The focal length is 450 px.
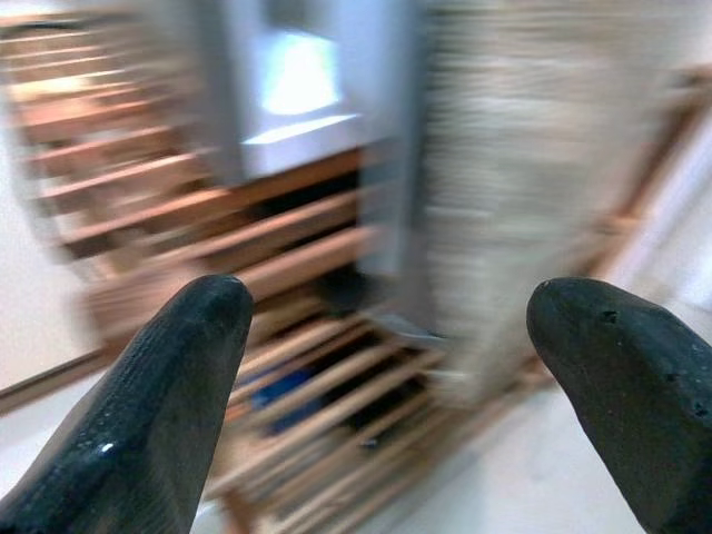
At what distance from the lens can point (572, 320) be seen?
8.5 cm

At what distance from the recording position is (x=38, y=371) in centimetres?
81.0

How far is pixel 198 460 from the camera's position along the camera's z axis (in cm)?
7.3

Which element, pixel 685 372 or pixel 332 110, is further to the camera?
pixel 332 110

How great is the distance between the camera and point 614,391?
0.074 m

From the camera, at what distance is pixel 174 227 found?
0.880 ft

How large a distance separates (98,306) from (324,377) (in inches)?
8.62

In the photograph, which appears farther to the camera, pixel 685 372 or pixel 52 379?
pixel 52 379

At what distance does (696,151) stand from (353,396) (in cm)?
46.5

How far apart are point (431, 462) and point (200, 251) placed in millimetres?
741

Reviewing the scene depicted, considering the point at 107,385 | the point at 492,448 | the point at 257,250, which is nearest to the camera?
the point at 107,385

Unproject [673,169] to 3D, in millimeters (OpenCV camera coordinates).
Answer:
(366, -106, 511)

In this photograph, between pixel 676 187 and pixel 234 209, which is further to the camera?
pixel 676 187

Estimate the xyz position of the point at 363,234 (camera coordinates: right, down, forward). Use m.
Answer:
(0.006, -0.017, 0.274)

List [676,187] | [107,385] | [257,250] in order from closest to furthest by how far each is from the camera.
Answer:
[107,385] < [257,250] < [676,187]

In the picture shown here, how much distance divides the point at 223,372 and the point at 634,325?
0.234ft

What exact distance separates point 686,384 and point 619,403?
1.5cm

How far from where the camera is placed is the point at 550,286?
0.093 m

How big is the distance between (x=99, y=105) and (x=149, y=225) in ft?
0.491

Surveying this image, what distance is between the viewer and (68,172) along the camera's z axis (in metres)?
0.285

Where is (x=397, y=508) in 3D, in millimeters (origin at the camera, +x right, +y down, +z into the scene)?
(80, 443, 806)

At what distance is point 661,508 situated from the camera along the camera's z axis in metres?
0.066

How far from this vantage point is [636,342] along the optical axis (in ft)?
0.224
